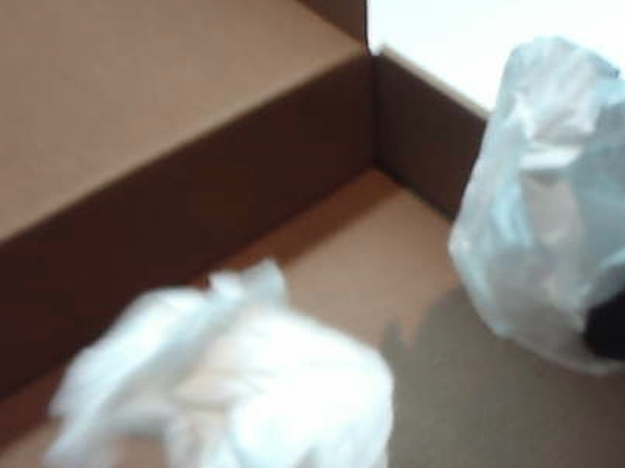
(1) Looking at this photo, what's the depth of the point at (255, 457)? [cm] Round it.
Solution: about 13 cm
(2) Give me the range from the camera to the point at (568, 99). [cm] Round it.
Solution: about 12 cm
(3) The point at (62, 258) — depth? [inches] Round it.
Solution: about 9 in
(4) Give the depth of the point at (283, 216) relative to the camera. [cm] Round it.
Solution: about 29 cm
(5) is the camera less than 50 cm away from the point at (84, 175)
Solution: yes
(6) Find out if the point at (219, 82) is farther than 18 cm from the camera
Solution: yes
